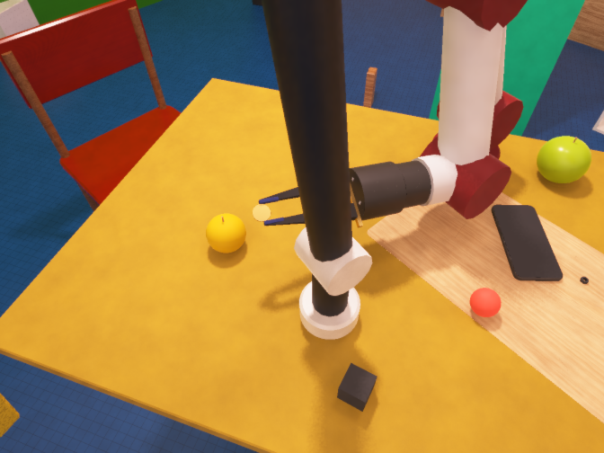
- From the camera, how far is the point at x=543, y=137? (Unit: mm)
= 2169
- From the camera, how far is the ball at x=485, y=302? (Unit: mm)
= 556
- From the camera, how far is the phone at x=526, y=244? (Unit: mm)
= 651
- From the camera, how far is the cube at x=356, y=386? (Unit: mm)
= 492
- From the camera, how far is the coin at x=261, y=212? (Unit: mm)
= 547
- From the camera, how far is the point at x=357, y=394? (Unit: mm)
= 487
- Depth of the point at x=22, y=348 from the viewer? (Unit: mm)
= 569
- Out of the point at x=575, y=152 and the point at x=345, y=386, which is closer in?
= point at x=345, y=386
